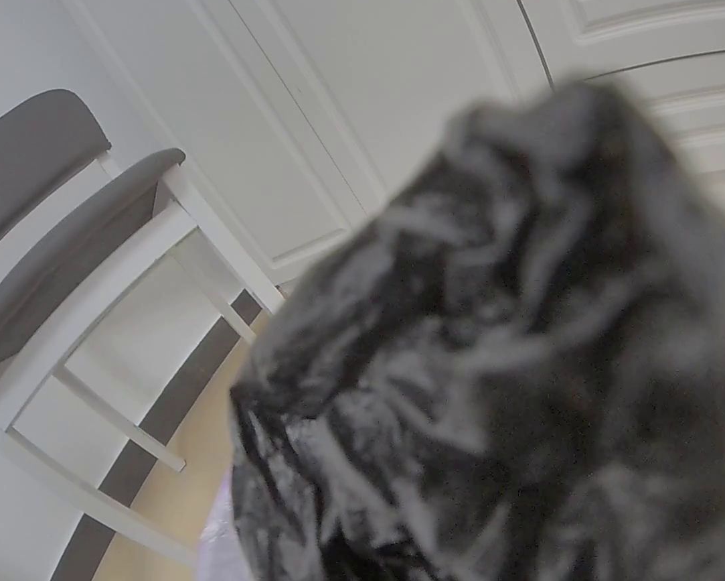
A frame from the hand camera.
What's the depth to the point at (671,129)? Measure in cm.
~37.3 centimetres

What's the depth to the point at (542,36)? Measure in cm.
~39.1 centimetres

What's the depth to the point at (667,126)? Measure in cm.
~37.3 centimetres

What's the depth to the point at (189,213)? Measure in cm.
~38.2 centimetres

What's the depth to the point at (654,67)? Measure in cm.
~33.7 centimetres

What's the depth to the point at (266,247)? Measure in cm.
~89.8 centimetres

